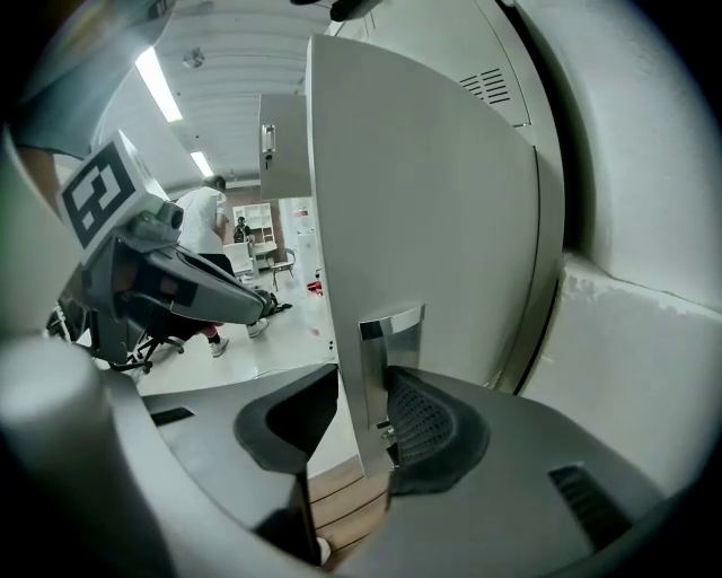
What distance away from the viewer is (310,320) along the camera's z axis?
41.58 inches

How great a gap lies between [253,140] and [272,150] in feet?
14.064

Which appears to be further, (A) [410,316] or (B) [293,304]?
(B) [293,304]

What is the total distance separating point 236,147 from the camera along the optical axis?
276.0cm

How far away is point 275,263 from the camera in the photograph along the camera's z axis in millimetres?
3029

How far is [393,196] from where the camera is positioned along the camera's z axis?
0.284 ft

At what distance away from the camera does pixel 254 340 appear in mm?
1377

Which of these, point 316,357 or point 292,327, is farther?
point 292,327

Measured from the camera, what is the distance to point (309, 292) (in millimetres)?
1109

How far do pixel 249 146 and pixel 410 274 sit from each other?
16.469ft

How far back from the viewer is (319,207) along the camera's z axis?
7.3cm

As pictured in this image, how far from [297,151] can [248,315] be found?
24.28 inches

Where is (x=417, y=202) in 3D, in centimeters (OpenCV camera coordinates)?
(3.2, -4.7, 9.2)

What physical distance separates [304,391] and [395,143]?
132 millimetres

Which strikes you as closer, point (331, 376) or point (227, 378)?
point (331, 376)

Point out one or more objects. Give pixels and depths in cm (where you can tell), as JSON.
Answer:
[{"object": "chrome pull handle", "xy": [389, 340]}, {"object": "grey sheet-metal locker door", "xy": [417, 193], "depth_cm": 9.0}]

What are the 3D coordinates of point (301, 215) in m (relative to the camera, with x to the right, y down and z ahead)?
(-0.752, -0.849, 1.972)

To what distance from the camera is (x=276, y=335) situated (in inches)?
56.61
